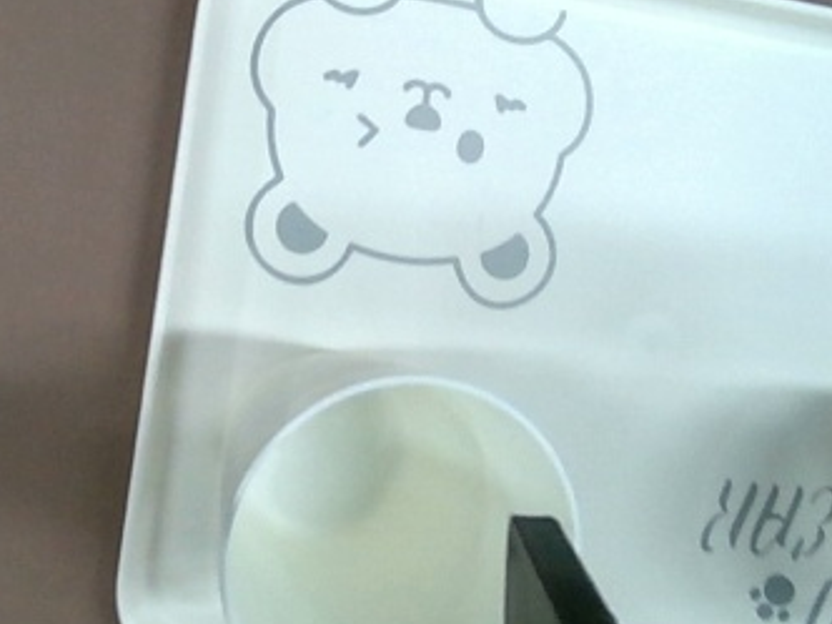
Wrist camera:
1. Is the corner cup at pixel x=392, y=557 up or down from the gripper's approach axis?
Down.
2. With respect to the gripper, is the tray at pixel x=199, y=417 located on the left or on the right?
Left.
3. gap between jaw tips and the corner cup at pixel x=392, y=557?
Approx. 0.126 m.
